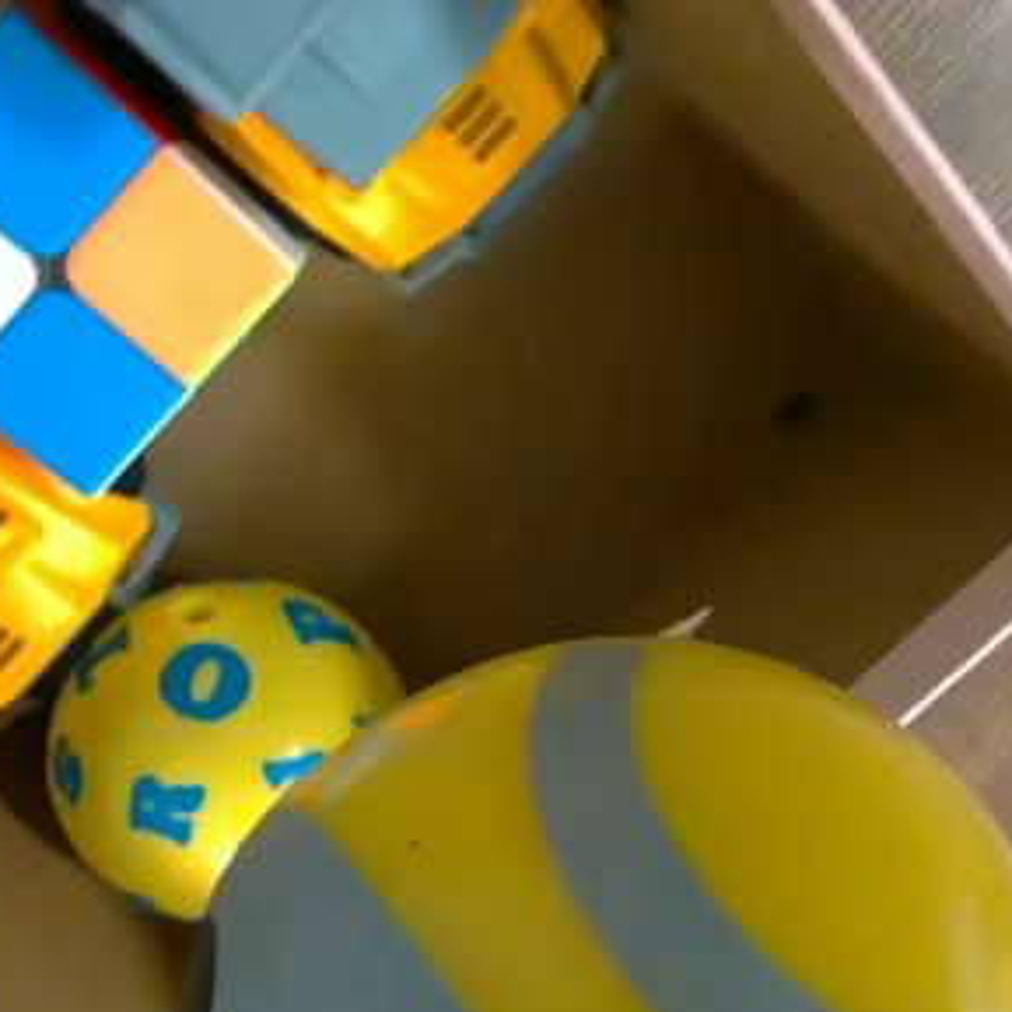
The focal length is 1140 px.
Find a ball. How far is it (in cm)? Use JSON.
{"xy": [222, 688], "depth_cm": 19.5}
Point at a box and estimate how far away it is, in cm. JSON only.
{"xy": [737, 404], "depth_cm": 24.0}
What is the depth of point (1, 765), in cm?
21.8
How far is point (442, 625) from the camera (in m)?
0.25
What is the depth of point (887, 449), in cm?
20.9
